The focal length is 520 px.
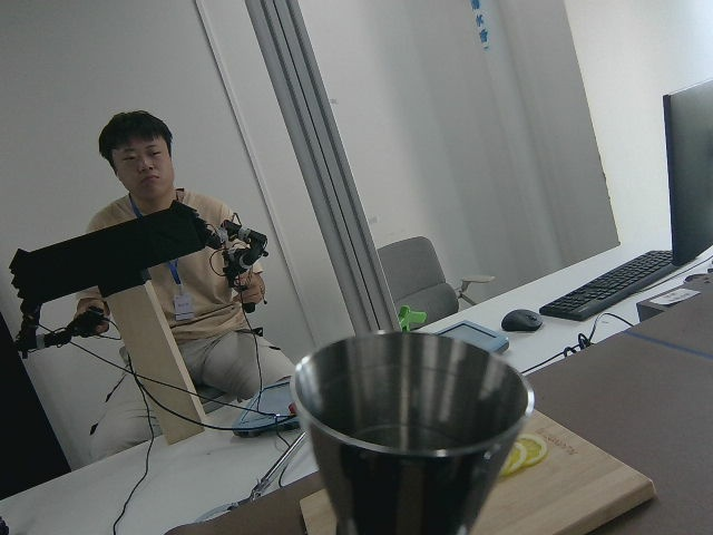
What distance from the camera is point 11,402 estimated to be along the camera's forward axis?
220.1 cm

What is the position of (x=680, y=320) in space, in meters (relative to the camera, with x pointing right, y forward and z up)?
(0.522, 0.836, -0.081)

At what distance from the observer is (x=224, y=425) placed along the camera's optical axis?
1.261 metres

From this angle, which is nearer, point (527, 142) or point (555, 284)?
point (555, 284)

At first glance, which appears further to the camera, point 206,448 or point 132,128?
point 132,128

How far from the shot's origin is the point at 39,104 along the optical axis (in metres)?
2.237

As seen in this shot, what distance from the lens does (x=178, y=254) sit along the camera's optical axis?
4.057 ft

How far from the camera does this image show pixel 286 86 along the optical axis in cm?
65.7

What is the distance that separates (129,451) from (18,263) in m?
0.529

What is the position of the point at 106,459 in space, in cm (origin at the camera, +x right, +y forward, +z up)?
(-63.2, 130.4, -47.8)

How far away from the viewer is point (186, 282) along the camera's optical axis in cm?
173.2

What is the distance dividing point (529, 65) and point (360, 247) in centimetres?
208.8

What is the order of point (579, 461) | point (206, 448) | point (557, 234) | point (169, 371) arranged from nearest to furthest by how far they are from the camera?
point (579, 461) → point (206, 448) → point (169, 371) → point (557, 234)

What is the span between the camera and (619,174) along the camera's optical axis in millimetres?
2285

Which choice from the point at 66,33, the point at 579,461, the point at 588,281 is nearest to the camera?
the point at 579,461

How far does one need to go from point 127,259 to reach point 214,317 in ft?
1.809

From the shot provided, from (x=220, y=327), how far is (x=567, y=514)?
1368 mm

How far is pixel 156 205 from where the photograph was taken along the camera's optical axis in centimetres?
158.0

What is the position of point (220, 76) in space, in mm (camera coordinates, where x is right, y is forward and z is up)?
(-648, 2449, 917)

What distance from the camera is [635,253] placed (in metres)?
1.565

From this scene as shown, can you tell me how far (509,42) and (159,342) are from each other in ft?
6.922

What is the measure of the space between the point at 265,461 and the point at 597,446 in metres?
0.657

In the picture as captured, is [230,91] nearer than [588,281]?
No
